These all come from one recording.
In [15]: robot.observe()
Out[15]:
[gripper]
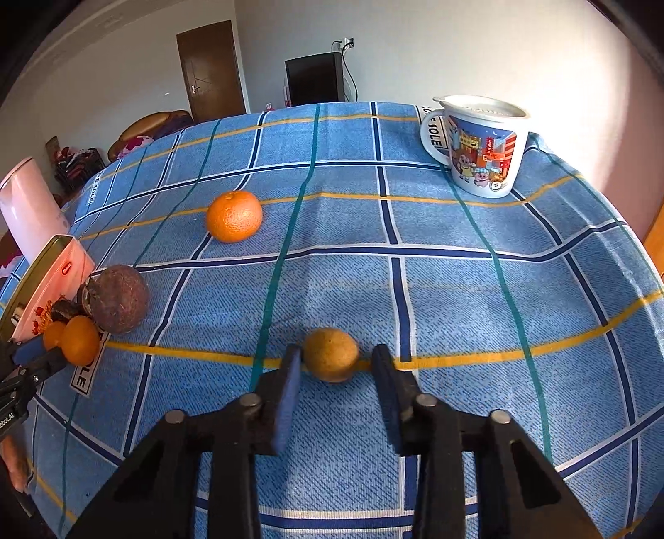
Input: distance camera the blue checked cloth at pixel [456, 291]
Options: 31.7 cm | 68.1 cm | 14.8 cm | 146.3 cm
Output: 14.8 cm
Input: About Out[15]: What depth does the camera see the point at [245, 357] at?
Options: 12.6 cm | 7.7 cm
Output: 12.6 cm
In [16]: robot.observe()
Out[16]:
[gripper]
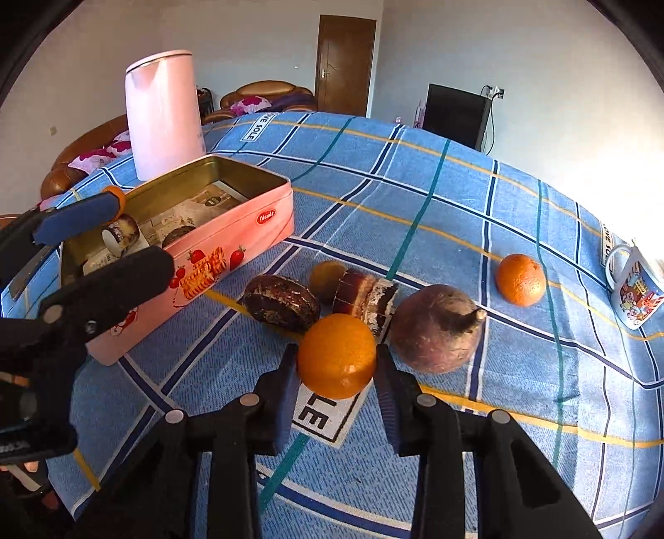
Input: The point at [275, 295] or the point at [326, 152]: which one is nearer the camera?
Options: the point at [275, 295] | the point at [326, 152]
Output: the point at [275, 295]
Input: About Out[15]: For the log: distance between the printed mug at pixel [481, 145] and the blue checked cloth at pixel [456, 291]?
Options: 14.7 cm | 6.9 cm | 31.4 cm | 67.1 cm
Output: 14.7 cm
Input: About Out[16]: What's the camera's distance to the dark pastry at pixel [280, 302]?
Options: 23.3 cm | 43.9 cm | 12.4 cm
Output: 12.4 cm
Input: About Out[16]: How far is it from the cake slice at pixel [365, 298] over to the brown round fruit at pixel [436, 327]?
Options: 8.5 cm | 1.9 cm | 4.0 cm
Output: 4.0 cm
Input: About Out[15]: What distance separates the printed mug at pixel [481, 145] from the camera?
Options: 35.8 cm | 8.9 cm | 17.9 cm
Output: 17.9 cm
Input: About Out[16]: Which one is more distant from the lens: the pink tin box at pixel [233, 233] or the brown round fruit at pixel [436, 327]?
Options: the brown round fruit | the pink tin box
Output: the pink tin box
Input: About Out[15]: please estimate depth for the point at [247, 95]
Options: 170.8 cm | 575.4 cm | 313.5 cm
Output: 313.5 cm
